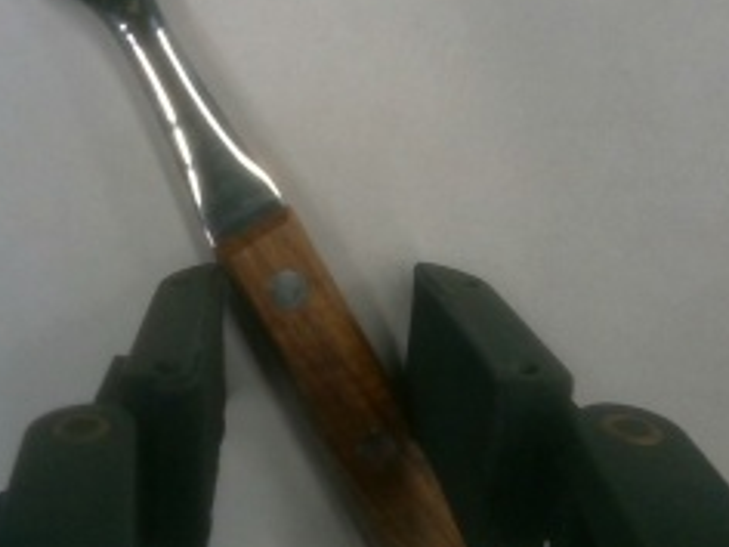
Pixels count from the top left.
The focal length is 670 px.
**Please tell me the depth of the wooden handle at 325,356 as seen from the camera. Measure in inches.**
About 3.9 inches

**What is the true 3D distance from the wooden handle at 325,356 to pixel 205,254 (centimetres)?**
About 2.7 centimetres

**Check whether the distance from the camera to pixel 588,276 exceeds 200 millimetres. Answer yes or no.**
No

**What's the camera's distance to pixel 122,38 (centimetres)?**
About 10.3 centimetres

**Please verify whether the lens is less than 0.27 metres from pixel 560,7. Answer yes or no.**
Yes

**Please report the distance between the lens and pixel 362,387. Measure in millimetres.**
About 100 millimetres

